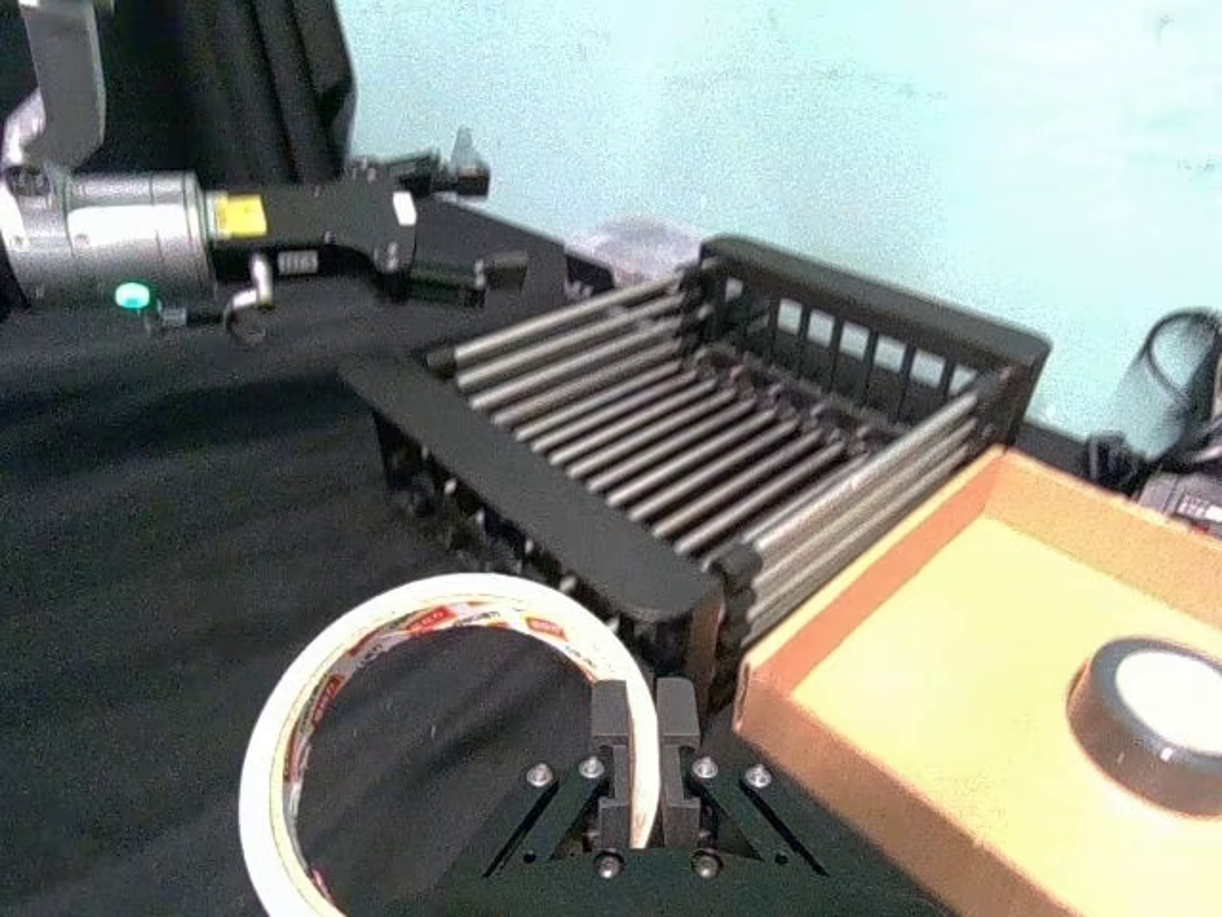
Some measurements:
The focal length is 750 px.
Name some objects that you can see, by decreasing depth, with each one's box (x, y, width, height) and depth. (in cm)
- clear plastic container: [565, 216, 140, 71]; 58.2 cm
- black dish rack: [344, 237, 706, 472]; 41.1 cm
- cardboard box: [735, 449, 487, 468]; 29.6 cm
- black tape roll: [1067, 638, 155, 178]; 25.0 cm

